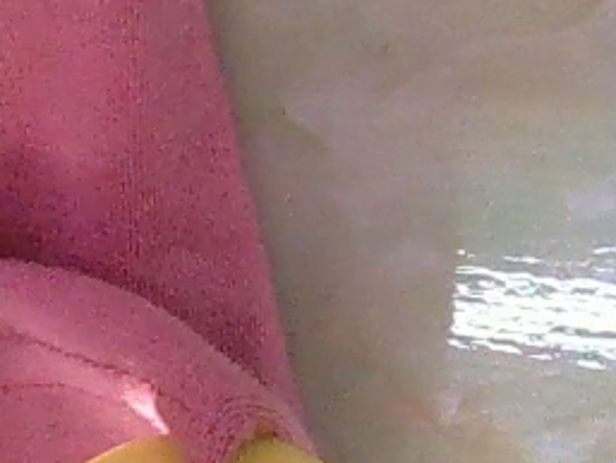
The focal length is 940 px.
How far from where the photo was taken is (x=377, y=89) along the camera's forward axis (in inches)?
4.56

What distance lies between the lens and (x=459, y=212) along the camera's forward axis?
12.1 centimetres

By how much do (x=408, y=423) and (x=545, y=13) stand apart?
0.065 metres

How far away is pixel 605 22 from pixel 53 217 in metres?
0.073

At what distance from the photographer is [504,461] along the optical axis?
0.140 meters

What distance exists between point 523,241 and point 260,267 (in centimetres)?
3.4

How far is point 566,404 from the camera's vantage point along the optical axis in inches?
5.18

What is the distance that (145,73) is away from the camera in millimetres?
115

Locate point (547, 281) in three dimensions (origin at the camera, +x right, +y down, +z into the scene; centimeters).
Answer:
(2.9, 0.6, 12.3)

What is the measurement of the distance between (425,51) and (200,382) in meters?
0.047

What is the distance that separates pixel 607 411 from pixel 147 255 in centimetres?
6.3

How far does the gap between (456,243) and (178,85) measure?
4.1 cm

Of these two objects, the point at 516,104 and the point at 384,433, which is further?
the point at 384,433

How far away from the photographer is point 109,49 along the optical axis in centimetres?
11.3

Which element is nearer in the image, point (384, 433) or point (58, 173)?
point (58, 173)

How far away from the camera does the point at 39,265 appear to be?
124 mm

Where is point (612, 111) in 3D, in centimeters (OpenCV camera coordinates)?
(3.4, -1.4, 10.8)

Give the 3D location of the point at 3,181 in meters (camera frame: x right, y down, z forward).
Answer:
(-0.042, -0.007, 0.124)

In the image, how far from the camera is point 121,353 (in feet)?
0.380

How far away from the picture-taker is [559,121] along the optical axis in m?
0.111
